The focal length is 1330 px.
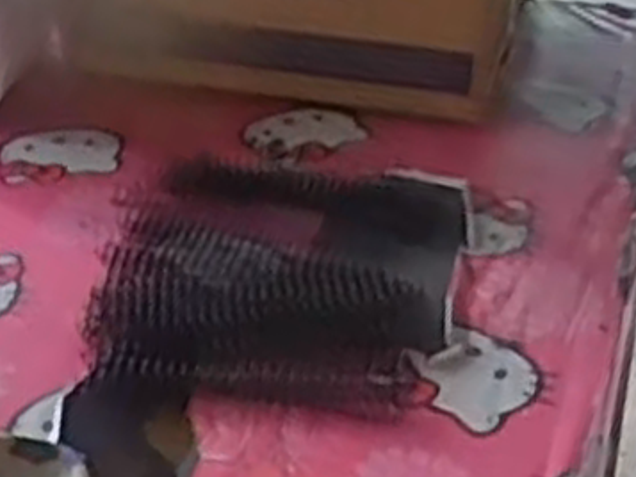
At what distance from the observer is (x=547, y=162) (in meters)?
0.836

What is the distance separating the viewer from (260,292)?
692 millimetres

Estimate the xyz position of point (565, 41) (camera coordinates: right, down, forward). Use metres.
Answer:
(0.182, -0.146, 1.007)

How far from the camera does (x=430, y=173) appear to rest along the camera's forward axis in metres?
0.818

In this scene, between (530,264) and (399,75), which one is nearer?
(530,264)

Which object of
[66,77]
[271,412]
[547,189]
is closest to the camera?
[271,412]

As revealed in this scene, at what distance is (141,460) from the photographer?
598 millimetres

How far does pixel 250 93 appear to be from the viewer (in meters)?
0.911

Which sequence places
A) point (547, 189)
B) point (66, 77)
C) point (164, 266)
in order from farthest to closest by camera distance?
1. point (66, 77)
2. point (547, 189)
3. point (164, 266)

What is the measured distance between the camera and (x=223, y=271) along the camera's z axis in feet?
2.342

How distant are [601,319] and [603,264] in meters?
0.053

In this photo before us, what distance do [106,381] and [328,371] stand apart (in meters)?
0.106

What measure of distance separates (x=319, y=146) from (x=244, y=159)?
1.96 inches

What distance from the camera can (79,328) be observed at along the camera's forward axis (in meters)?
0.665

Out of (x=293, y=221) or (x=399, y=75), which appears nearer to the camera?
(x=293, y=221)

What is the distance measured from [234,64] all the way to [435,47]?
0.138 meters

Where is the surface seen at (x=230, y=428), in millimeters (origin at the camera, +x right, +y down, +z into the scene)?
(-40, 86, 615)

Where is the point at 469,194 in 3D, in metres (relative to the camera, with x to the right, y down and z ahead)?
(0.089, -0.026, 0.806)

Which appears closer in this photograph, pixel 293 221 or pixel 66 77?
pixel 293 221

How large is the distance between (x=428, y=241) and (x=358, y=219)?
40 mm

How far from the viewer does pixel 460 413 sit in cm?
63.4

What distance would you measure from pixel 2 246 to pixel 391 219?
22.1 centimetres

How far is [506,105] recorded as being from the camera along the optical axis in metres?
0.899
